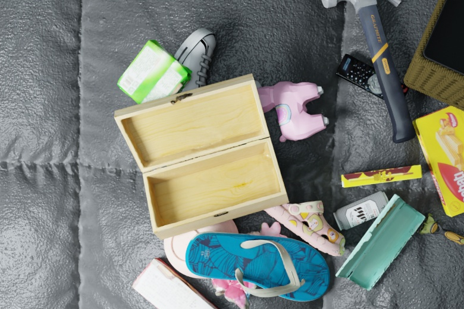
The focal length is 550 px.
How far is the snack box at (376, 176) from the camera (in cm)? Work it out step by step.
Edge pixels: (341, 181), (422, 171)
Real size across the line of sight ≈ 15.6 cm
Size in the image = √((422 − 341)² + (181 − 171)²) = 82 px
Distance = focal length × real size / size in the image = 550 × 15.6 / 82 = 104.6 cm
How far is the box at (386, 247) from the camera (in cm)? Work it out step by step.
Edge pixels: (410, 205), (353, 281)
Real size across the line of sight ≈ 18.1 cm
Size in the image = √((410 − 353)² + (281 − 205)²) = 95 px
Distance = focal length × real size / size in the image = 550 × 18.1 / 95 = 104.8 cm
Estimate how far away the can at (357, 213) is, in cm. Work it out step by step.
Edge pixels: (336, 222), (388, 200)
Real size across the line of sight ≈ 11.0 cm
Size in the image = √((388 − 336)² + (222 − 200)²) = 56 px
Distance = focal length × real size / size in the image = 550 × 11.0 / 56 = 108.0 cm
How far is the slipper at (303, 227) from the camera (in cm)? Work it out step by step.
Edge pixels: (273, 206), (341, 255)
Real size across the line of sight ≈ 16.1 cm
Size in the image = √((341 − 273)² + (255 − 206)²) = 84 px
Distance = focal length × real size / size in the image = 550 × 16.1 / 84 = 105.4 cm
